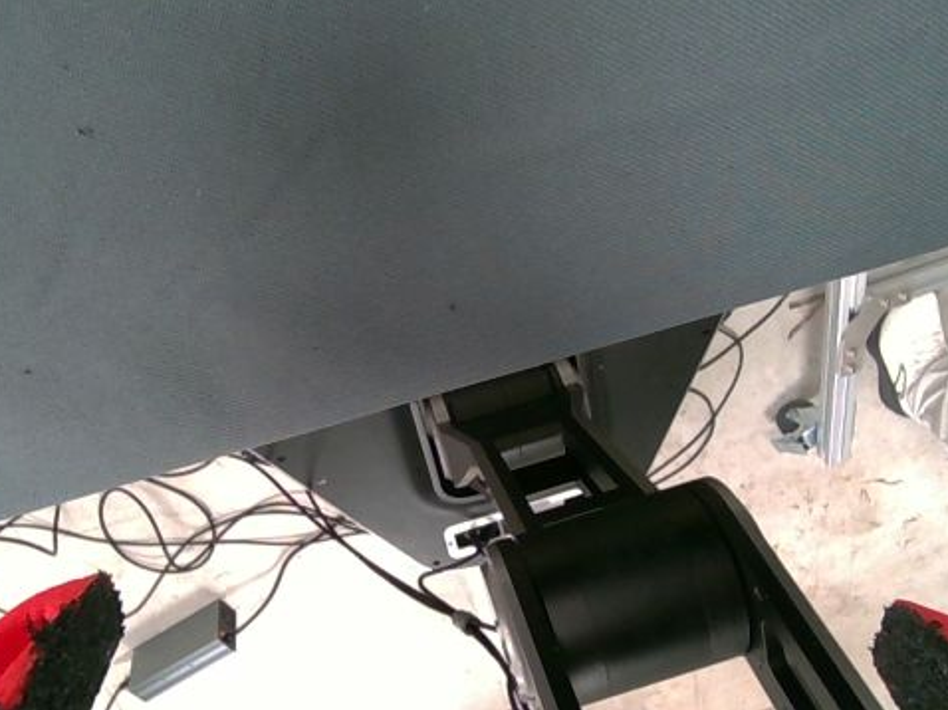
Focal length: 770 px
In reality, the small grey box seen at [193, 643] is 0.3 feet wide.
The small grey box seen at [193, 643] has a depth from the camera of 4.5 feet.
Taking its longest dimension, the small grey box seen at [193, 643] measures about 0.8 feet.
